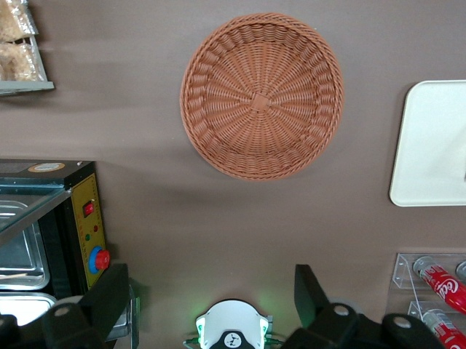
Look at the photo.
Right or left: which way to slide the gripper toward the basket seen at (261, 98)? Right.
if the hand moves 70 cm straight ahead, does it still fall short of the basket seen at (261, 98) Nope.
